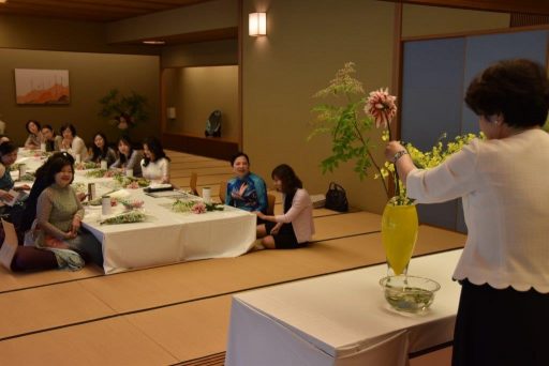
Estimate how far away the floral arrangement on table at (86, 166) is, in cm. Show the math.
Endpoints: (75, 166), (100, 164)
True size ~ 29.2 cm
Apparent size = sqrt((100 - 75)**2 + (166 - 164)**2) = 25 px
Focal length ~ 600 px
Distance from the camera = focal length * true size / apparent size = 600 * 29.2 / 25 = 700.8 cm
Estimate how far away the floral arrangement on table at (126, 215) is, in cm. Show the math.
Endpoints: (100, 222), (146, 218)
True size ~ 35.4 cm
Apparent size = sqrt((146 - 100)**2 + (222 - 218)**2) = 46 px
Distance from the camera = focal length * true size / apparent size = 600 * 35.4 / 46 = 461.7 cm
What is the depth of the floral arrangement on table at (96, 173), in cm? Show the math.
Endpoints: (85, 173), (107, 171)
True size ~ 23.5 cm
Apparent size = sqrt((107 - 85)**2 + (173 - 171)**2) = 22 px
Distance from the camera = focal length * true size / apparent size = 600 * 23.5 / 22 = 640.9 cm
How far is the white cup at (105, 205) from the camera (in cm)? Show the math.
Endpoints: (106, 196), (107, 215)
True size ~ 15.4 cm
Apparent size = sqrt((107 - 106)**2 + (215 - 196)**2) = 19 px
Distance from the camera = focal length * true size / apparent size = 600 * 15.4 / 19 = 486.3 cm
